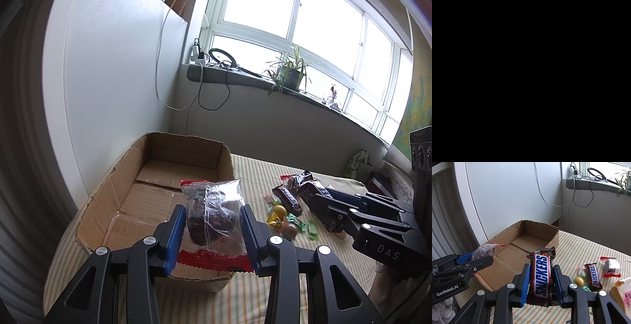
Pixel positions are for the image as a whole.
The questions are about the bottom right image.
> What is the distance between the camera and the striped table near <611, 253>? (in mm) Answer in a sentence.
The striped table near <611, 253> sits 249 millimetres from the camera.
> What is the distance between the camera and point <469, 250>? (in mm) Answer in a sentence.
Point <469, 250> sits 432 millimetres from the camera.
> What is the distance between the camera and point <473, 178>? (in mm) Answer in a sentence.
Point <473, 178> sits 231 millimetres from the camera.
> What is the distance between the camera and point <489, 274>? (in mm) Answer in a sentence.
Point <489, 274> sits 263 millimetres from the camera.
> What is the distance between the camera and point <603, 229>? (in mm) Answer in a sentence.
Point <603, 229> sits 560 millimetres from the camera.
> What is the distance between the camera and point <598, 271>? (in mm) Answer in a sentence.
Point <598, 271> sits 217 millimetres from the camera.
